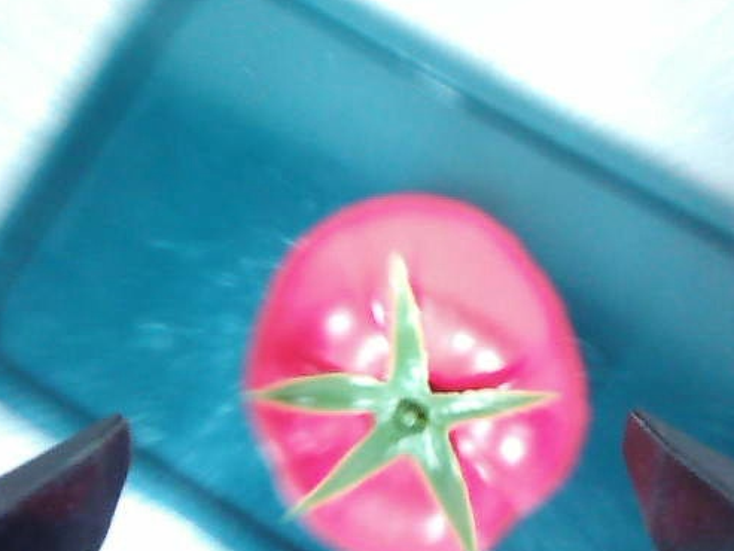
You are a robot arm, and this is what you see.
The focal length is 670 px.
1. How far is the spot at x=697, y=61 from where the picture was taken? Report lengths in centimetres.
20.0 centimetres
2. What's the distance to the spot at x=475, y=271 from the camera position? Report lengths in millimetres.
138 millimetres
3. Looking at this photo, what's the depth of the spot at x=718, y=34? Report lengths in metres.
0.201 metres
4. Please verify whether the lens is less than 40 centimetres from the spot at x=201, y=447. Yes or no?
yes
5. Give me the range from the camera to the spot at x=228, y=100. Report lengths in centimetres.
20.5 centimetres
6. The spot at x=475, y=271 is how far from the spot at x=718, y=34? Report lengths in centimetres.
12.6 centimetres
